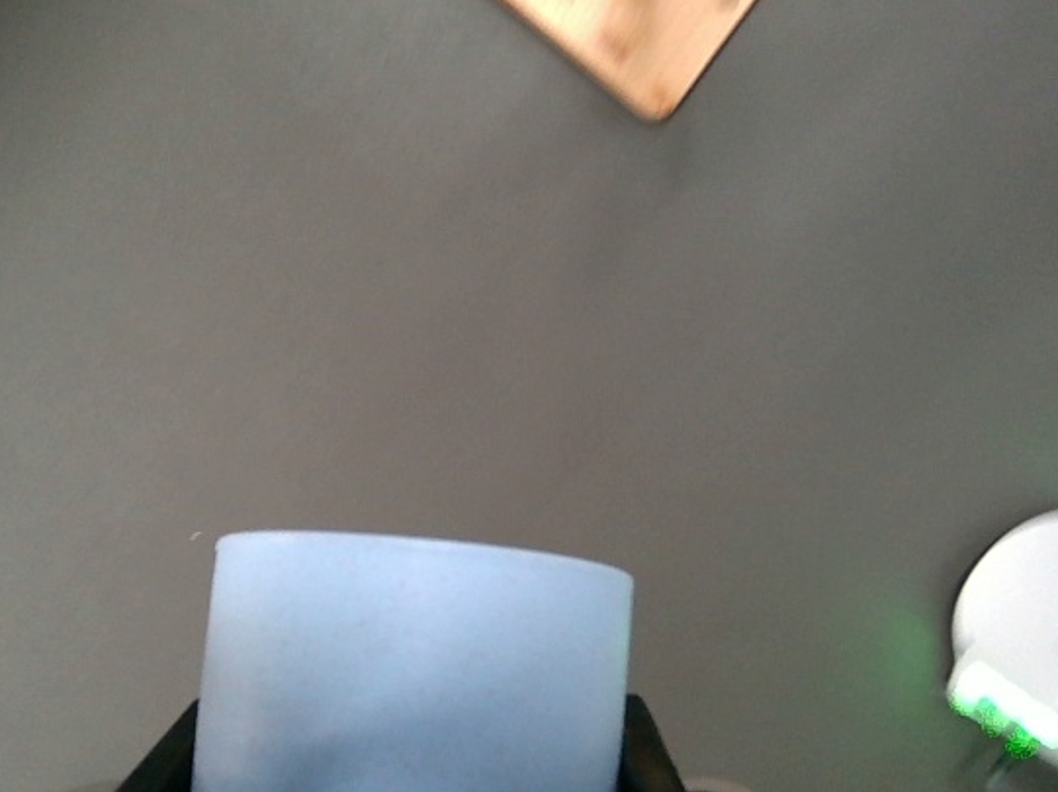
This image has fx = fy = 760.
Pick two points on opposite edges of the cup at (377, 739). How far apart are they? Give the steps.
True size ≈ 6.7 cm
Endpoints: (197, 726), (617, 758)
Apparent size = √((617 - 197)² + (758 - 726)²) = 421 px
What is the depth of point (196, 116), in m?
0.477
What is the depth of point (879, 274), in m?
0.495
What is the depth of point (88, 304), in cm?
50.4
